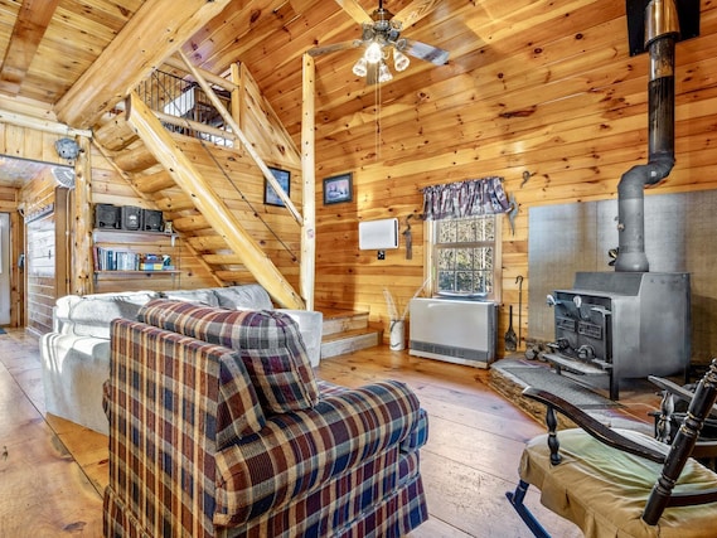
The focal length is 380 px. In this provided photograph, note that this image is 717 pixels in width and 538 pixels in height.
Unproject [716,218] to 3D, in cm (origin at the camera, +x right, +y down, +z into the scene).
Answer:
(266, -38, 297)

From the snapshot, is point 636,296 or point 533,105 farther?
point 533,105

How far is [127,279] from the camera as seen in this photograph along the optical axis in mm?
4455

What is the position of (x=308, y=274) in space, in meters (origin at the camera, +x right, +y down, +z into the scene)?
(-0.58, 0.06, 4.33)

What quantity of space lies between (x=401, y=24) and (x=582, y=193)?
7.21 ft

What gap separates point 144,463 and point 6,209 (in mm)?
7810

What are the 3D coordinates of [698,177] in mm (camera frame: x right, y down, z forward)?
(2611, -708, 3070)

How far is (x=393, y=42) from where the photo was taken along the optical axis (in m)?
2.83

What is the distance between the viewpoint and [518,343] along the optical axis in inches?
158

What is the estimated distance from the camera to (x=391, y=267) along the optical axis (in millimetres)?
5069

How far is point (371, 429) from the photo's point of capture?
51.3 inches

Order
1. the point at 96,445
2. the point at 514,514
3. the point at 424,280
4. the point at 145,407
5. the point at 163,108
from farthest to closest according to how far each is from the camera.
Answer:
1. the point at 163,108
2. the point at 424,280
3. the point at 96,445
4. the point at 514,514
5. the point at 145,407

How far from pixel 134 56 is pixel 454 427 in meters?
3.38

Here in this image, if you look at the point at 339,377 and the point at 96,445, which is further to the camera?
the point at 339,377

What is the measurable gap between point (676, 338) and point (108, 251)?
514 centimetres

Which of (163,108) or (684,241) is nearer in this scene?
(684,241)

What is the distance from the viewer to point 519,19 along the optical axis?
333 centimetres

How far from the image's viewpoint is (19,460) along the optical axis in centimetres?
209

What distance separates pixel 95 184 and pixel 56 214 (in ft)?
3.34

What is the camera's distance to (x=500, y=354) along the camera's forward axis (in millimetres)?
4129

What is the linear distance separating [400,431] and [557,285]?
290 centimetres

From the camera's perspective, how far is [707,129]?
3016mm

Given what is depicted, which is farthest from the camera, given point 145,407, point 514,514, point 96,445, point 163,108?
point 163,108
